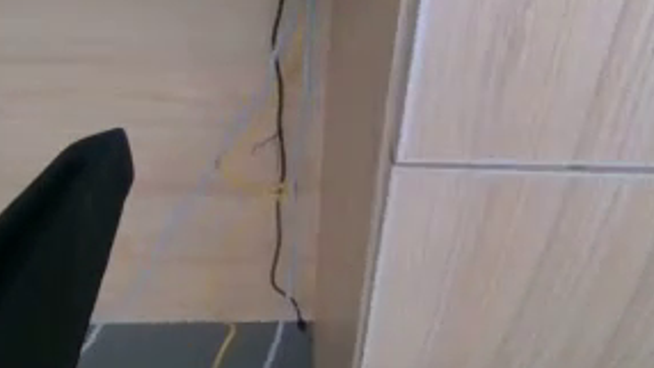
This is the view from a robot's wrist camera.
[request] Looking at this photo, what's the depth of the spot at (405, 186) (m)? Just the number.
[reply] 0.365
[request] need distance the spot at (405, 186) to the spot at (168, 154)
In m, please. Just the number.
[reply] 0.724
[request] What depth would a depth sensor at the camera report for the spot at (270, 115) (m)? Just the number.
[reply] 0.993
